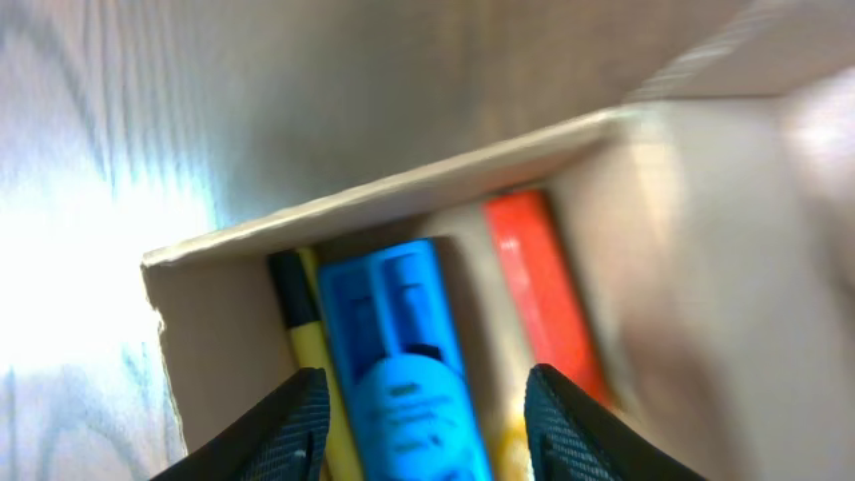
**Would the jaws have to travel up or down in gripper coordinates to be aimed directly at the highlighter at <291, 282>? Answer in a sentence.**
In gripper coordinates, pointing straight at the highlighter at <291, 282> requires the gripper to move down.

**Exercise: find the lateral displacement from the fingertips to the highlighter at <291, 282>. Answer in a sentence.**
The lateral shift required before the jaws line up with the highlighter at <291, 282> is 5.8 cm to the left.

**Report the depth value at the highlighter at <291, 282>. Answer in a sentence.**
The estimated depth of the highlighter at <291, 282> from the camera is 18.9 cm.

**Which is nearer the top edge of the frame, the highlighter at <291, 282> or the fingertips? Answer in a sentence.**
The highlighter at <291, 282> is closer to the top edge than the fingertips.

